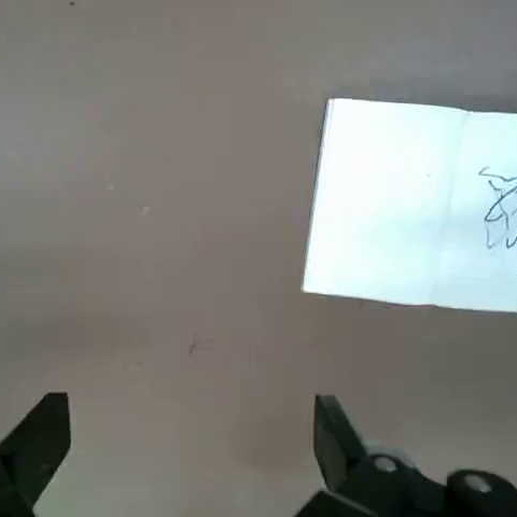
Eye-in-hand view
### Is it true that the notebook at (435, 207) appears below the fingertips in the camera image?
No.

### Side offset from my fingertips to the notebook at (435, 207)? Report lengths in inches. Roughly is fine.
Right 9 in.

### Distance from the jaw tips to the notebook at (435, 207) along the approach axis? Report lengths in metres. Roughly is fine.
0.31 m.

